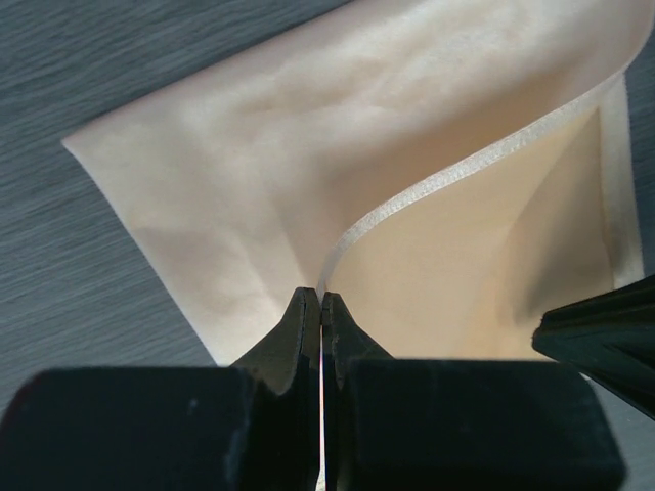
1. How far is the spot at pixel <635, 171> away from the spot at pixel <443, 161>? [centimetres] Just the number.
10.4
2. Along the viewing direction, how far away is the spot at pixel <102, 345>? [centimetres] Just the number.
22.4
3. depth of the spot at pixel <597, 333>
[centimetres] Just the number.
18.3
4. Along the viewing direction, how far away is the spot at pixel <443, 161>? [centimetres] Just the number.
19.9
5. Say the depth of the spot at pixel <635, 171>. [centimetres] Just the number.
20.9
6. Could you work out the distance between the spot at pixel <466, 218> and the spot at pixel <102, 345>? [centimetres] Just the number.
21.0
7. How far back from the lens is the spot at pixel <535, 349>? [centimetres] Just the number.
21.4
